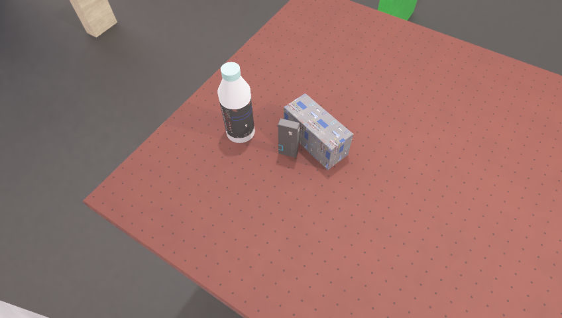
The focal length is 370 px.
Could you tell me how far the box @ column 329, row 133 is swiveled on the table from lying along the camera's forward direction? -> 39°
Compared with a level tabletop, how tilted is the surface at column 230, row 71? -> 1°
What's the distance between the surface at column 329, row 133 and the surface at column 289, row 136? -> 68 millimeters
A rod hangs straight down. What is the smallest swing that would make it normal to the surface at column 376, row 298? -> 0°
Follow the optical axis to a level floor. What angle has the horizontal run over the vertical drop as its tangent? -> 33°
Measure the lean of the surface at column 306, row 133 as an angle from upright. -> 0°
